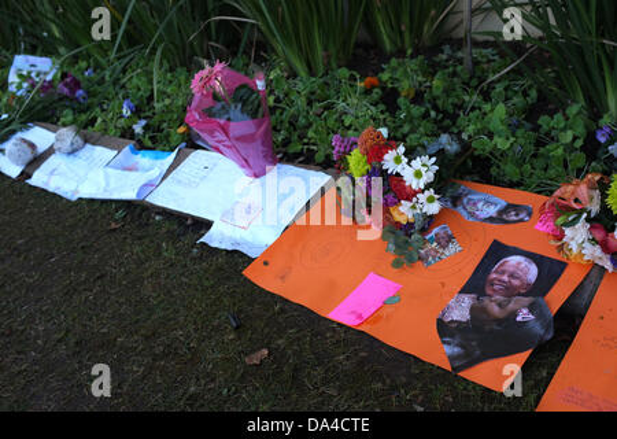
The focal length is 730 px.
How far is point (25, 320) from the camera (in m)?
1.711
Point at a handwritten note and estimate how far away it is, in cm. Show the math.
Location: (202, 185)
Edge pixels: (146, 199), (251, 179)
Size in the image = √((251 − 146)² + (199 − 179)²) = 107 px
Physical size ≈ 29.1 cm
Depth = focal length × physical size ÷ size in the image = 730 × 29.1 ÷ 107 = 198.5 cm
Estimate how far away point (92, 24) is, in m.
2.414
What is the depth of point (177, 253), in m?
1.801
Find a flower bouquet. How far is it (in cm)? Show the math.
Location: (395, 191)
Edge pixels: (361, 133), (421, 246)
Size in the image = √((421 − 361)² + (246 − 133)²) = 128 px
Physical size ≈ 28.1 cm
Depth = focal length × physical size ÷ size in the image = 730 × 28.1 ÷ 128 = 160.3 cm
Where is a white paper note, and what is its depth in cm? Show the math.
Location: (272, 211)
Edge pixels: (218, 247), (320, 172)
Size in the image = √((320 − 218)² + (247 − 172)²) = 127 px
Physical size ≈ 31.7 cm
Depth = focal length × physical size ÷ size in the image = 730 × 31.7 ÷ 127 = 182.2 cm
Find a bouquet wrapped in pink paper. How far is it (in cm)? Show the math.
Location: (233, 117)
Edge pixels: (206, 67), (265, 173)
Size in the image = √((265 − 206)² + (173 − 67)²) = 121 px
Physical size ≈ 30.3 cm
Depth = focal length × physical size ÷ size in the image = 730 × 30.3 ÷ 121 = 182.8 cm
